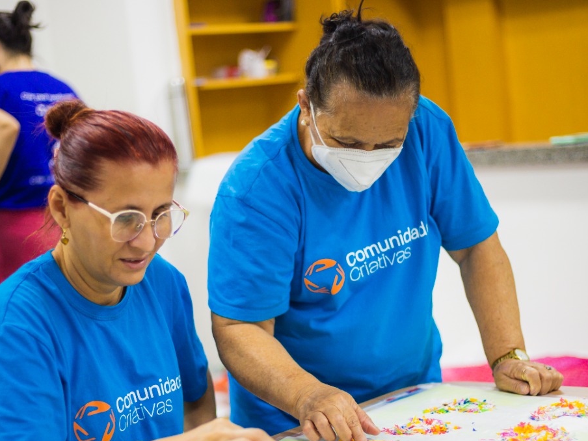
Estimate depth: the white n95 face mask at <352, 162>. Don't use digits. Seven feet
